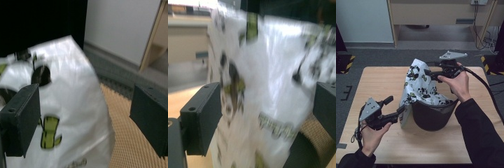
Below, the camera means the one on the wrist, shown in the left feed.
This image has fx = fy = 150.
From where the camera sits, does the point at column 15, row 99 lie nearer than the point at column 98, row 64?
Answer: yep
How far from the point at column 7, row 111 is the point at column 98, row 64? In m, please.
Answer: 1.65 m
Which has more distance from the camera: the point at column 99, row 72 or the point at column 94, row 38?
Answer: the point at column 94, row 38
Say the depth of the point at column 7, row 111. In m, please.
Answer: 0.07 m
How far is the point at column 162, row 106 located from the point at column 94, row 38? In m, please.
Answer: 1.84 m
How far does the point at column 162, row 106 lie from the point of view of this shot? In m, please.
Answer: 0.07 m
